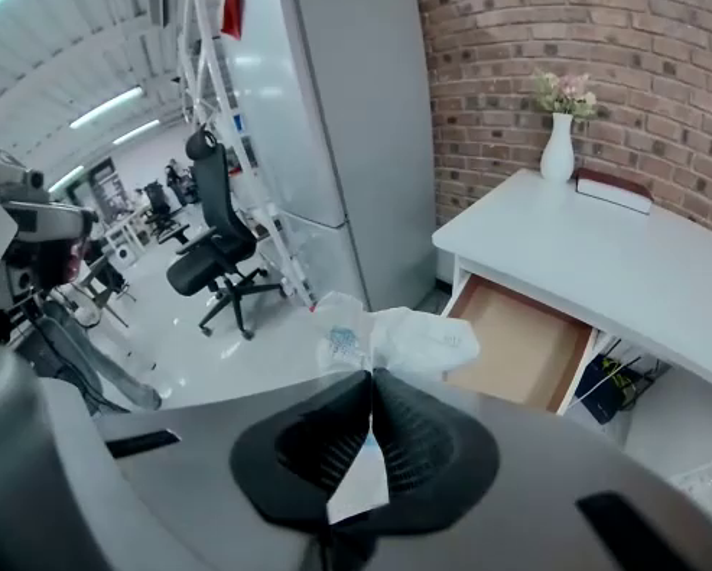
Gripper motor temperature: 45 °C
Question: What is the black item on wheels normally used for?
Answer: Sitting at a desk

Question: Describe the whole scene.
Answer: A gripper holds a crumpled, whitish, see-through item in front of a white desk with an open, empty drawer. A white vase of flowers and a book-like object sit on the desk by a brick wall. To the left are a tall grey cabinet or fridge, a black office chair and a bright workspace with ceiling lights.

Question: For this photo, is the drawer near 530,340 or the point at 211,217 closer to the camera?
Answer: drawer near 530,340

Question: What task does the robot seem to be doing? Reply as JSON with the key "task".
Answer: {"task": "handling a crumpled, whitish plastic bag near an open drawer"}

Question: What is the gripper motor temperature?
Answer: The gripper motor temperature is 45 °C.

